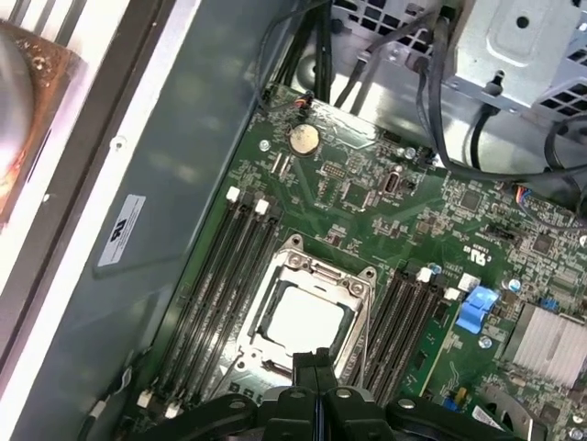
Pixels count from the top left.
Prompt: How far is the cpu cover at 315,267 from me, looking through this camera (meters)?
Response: 0.246m

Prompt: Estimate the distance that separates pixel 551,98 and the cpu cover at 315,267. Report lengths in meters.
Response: 0.198m

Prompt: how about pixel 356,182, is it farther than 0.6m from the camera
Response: No

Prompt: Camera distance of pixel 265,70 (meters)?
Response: 0.242m

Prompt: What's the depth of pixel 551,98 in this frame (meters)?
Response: 0.246m

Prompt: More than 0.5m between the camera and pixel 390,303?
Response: No

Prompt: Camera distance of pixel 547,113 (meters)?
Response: 0.263m

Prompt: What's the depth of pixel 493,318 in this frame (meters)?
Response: 0.250m

